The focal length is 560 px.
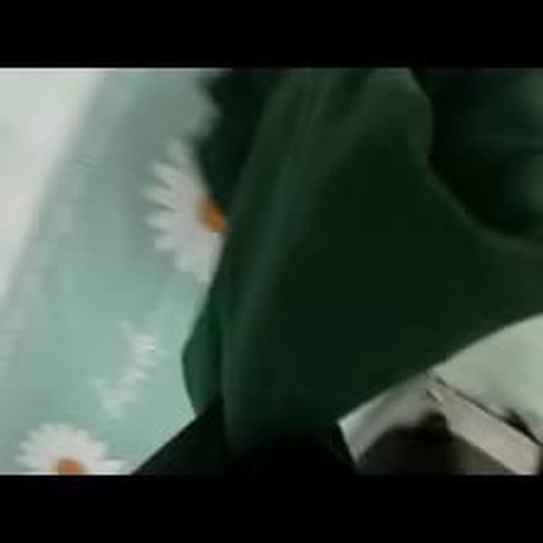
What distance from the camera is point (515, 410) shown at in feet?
1.347

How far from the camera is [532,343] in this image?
15.18 inches

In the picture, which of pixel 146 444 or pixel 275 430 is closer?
pixel 275 430

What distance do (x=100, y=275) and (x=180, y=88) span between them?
170 mm

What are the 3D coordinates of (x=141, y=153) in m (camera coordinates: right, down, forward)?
(-0.074, -0.116, 0.435)

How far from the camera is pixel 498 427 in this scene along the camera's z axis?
0.419 meters

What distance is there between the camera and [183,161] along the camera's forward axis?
1.390ft

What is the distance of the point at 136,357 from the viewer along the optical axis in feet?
1.628

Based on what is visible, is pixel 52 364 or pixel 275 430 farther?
pixel 52 364

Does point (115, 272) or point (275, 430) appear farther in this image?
point (115, 272)

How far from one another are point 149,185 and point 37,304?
0.533ft

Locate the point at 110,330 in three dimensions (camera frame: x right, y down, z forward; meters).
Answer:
(-0.112, 0.026, 0.495)

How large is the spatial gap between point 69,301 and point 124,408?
0.367 ft

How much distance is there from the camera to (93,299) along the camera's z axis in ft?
1.605

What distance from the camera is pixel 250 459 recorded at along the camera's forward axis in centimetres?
14.6

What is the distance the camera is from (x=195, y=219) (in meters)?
0.438

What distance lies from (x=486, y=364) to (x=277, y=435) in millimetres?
304

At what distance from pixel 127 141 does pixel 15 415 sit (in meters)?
0.303

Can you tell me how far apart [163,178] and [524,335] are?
28.8 centimetres

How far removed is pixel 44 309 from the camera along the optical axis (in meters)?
0.509

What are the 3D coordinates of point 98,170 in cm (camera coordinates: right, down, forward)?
(-11.2, -10.6, 45.2)
